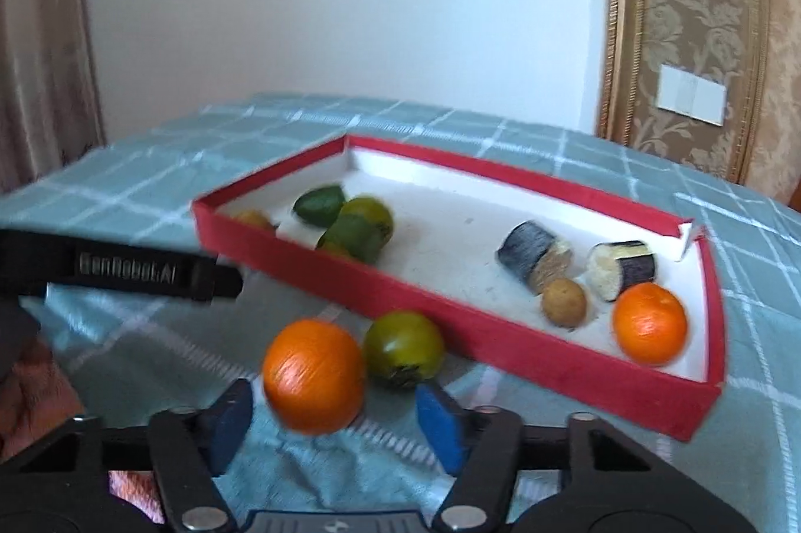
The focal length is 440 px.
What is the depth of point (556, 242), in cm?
22.6
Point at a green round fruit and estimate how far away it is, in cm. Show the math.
Position in the image: (367, 208)
Edge pixels: (348, 200), (393, 230)
Size in pixels = sqrt((393 - 348)^2 + (230 - 200)^2) = 54 px
Actual size ≈ 3.3 cm
Depth = focal length * actual size / size in pixels = 440 * 3.3 / 54 = 26.9 cm
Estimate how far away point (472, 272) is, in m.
0.26
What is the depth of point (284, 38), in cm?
86.8
